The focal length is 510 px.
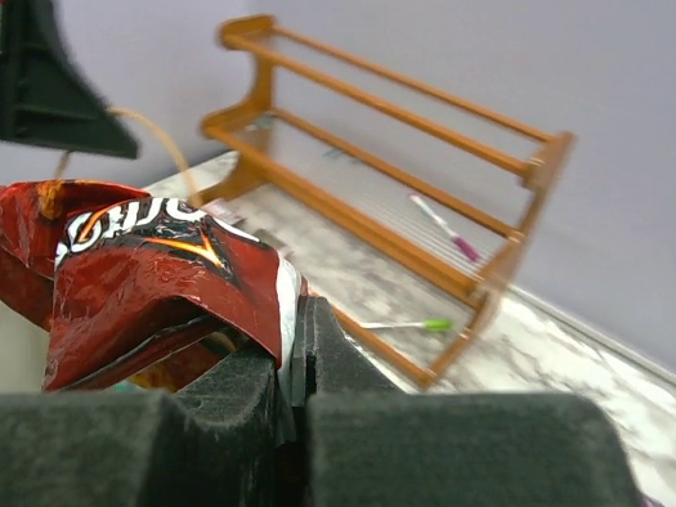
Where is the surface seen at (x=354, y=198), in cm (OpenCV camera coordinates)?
(2.2, -7.5, 69.3)

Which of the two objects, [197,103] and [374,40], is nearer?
[374,40]

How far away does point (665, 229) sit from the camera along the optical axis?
0.634 m

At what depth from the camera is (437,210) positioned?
677mm

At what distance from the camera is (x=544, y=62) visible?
0.632m

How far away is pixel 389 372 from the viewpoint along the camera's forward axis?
0.656m

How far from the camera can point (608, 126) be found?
620mm

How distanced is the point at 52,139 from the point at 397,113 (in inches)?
14.36

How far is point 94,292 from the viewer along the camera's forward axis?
0.358 ft

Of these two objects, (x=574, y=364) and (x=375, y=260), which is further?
(x=375, y=260)

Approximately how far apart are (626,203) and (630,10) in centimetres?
23.1

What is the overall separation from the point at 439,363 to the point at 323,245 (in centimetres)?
29.3

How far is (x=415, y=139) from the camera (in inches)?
32.92

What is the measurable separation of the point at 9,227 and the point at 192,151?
0.892 m

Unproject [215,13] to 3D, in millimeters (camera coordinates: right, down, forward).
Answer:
(-216, -423, 874)

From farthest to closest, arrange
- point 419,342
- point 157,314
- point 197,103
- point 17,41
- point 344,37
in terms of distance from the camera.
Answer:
point 197,103 > point 344,37 > point 419,342 > point 17,41 > point 157,314

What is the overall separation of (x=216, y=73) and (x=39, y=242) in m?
0.889

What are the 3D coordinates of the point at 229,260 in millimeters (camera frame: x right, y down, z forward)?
(-24, 2, 110)

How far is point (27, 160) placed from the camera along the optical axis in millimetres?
751

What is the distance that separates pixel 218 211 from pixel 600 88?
57.5cm

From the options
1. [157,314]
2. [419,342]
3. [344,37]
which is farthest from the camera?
[344,37]

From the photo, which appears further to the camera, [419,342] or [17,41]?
[419,342]

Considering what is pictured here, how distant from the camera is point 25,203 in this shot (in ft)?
0.444
